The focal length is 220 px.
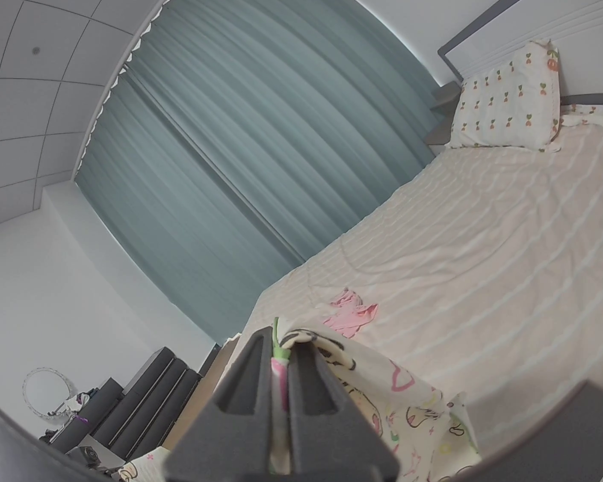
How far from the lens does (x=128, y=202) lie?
189.4 centimetres

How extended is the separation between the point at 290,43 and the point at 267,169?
962mm

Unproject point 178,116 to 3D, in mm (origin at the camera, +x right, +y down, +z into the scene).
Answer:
(-1007, -1027, 1483)

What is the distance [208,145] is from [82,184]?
2012mm

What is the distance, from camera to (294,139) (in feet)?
4.884

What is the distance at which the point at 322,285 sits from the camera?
1.089m

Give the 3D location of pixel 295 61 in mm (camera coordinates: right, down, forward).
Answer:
(-10, -1245, 1255)

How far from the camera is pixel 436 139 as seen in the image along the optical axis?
1328 millimetres

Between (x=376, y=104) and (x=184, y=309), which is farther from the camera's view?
(x=184, y=309)

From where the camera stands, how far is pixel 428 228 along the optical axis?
789 mm

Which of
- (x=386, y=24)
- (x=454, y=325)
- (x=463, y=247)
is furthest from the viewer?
(x=386, y=24)

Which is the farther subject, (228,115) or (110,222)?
(110,222)

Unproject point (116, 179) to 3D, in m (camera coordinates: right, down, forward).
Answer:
(-1.966, -0.618, 1.799)

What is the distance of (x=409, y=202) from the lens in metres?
1.047

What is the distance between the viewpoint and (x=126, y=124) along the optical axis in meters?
1.548

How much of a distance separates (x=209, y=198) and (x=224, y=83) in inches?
37.47

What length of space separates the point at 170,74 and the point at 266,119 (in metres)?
0.980

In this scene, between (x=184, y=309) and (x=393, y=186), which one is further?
(x=184, y=309)

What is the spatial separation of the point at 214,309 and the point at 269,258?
39.17 inches

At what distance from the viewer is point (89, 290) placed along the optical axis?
72.91 inches

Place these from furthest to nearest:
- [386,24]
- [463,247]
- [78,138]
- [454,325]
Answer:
[78,138], [386,24], [463,247], [454,325]

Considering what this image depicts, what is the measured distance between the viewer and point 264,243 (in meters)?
1.860

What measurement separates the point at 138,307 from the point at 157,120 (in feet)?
6.375
